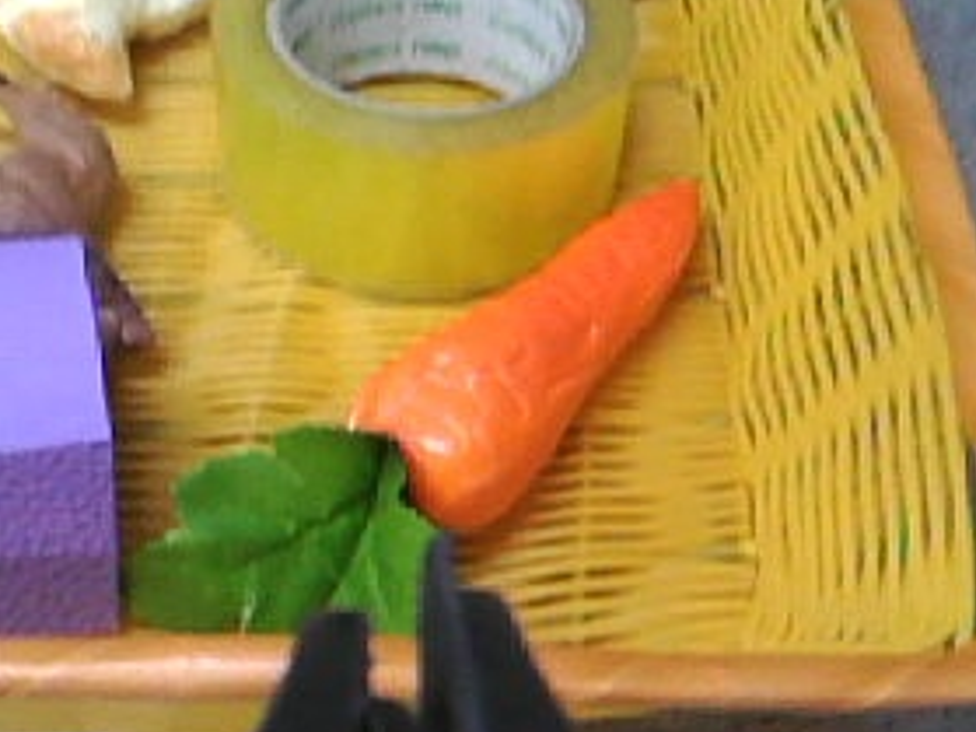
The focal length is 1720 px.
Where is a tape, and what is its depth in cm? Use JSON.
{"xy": [400, 190], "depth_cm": 41.1}
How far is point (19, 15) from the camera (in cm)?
47.4
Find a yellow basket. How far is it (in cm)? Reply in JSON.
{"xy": [795, 513], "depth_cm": 36.6}
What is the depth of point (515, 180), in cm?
41.4
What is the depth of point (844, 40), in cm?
42.8
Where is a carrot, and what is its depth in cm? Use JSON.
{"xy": [477, 408], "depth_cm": 35.5}
